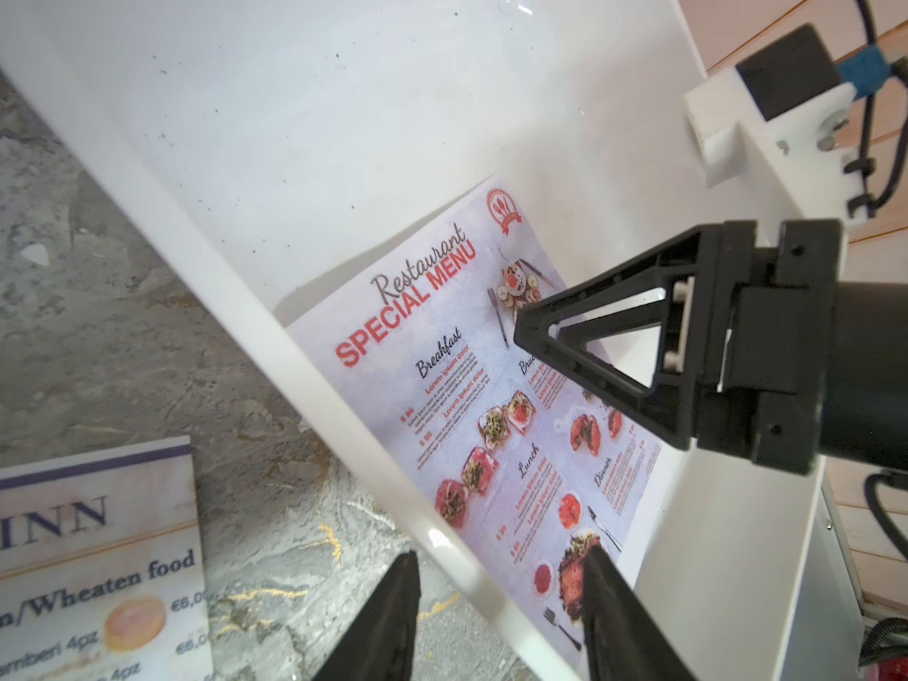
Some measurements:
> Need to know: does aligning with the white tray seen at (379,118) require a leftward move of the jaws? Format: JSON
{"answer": true}
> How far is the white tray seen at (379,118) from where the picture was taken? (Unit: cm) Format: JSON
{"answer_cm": 16.4}
